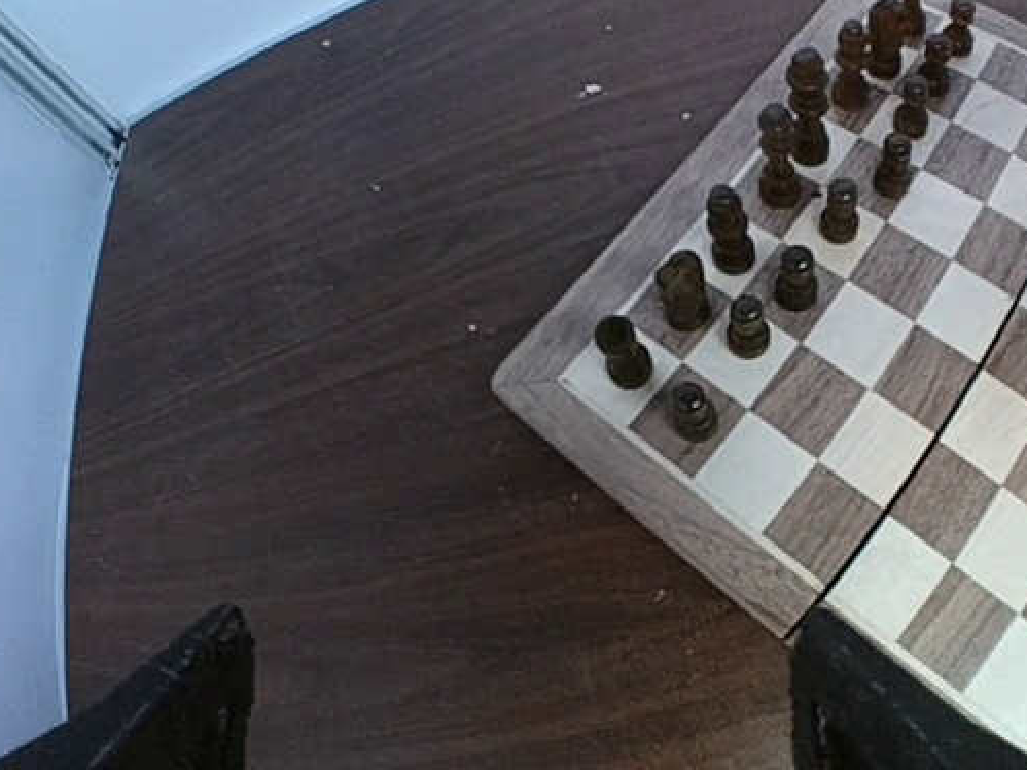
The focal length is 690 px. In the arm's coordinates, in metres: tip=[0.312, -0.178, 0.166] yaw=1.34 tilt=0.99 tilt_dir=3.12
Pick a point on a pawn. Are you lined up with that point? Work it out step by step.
Pawn: at (748, 332)
Spot straight below the gripper: (656, 658)
Gap right in the image: about 0.043 m
Gap up in the image: about 0.102 m
Image right, in the arm's axes = (cos(yaw), sin(yaw)) = (cos(1.34), sin(1.34)) = (0.229, 0.973)
Image up, in the arm's axes = (-sin(yaw), cos(yaw)) = (-0.973, 0.229)
Move = gap right * image right + gap up * image up = 0.043 * (0.229, 0.973) + 0.102 * (-0.973, 0.229) = (-0.089, 0.065) m
New position = tip + move = (0.312, -0.178) + (-0.089, 0.065) = (0.223, -0.113) m
Distance to move = sqrt((-0.089)^2 + 0.065^2) = 0.110 m
Lined up (within 0.02 m)? 0.110 >= 0.02, so no
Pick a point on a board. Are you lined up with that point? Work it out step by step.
Board: at (830, 418)
Spot straight below the gripper: (656, 658)
Gap right in the image: about 0.067 m
Gap up in the image: about 0.073 m
Image right, in the arm's axes = (cos(yaw), sin(yaw)) = (cos(1.34), sin(1.34)) = (0.229, 0.973)
Image up, in the arm's axes = (-sin(yaw), cos(yaw)) = (-0.973, 0.229)
Move = gap right * image right + gap up * image up = 0.067 * (0.229, 0.973) + 0.073 * (-0.973, 0.229) = (-0.056, 0.082) m
New position = tip + move = (0.312, -0.178) + (-0.056, 0.082) = (0.256, -0.096) m
Distance to move = sqrt((-0.056)^2 + 0.082^2) = 0.099 m
Lined up (within 0.02 m)? 0.099 >= 0.02, so no
